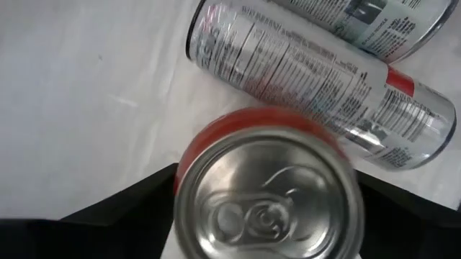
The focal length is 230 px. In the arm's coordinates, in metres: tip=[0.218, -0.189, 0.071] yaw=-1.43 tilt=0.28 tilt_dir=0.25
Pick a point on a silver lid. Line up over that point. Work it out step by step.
Silver lid: at (266, 198)
Going straight down, the gripper lands at: (254, 172)
Error right in the picture ≈ 0.001 m
Error up in the picture ≈ 0.001 m
Picture right, in the arm's axes = (cos(yaw), sin(yaw)) = (cos(-1.43), sin(-1.43)) = (0.140, -0.990)
Picture up, in the arm's axes = (-sin(yaw), cos(yaw)) = (0.990, 0.140)
Move = error right × picture right + error up × picture up = 0.001 × (0.140, -0.990) + 0.001 × (0.990, 0.140) = (0.001, -0.001) m
Target = tip + move = (0.218, -0.189) + (0.001, -0.001) = (0.219, -0.190) m
Distance to move = √(0.001² + (-0.001)²) = 0.001 m
Lined up already (within 0.02 m)? 0.001 < 0.02, so yes
